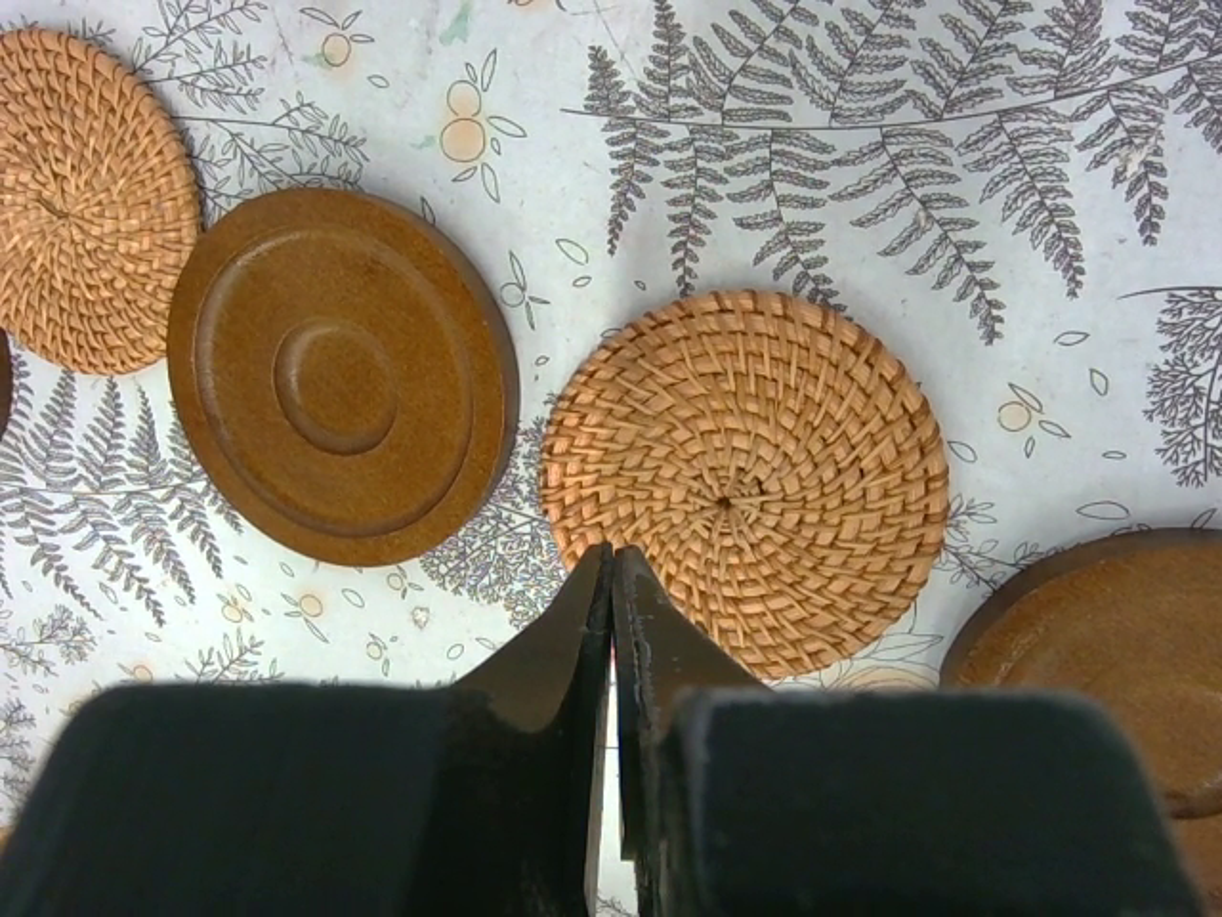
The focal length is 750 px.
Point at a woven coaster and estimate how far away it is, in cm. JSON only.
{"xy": [745, 438], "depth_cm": 19.2}
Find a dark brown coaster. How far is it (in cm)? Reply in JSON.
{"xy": [346, 367], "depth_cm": 21.6}
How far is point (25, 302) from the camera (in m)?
0.238
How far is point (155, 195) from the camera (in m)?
0.215
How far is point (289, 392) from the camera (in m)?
0.221
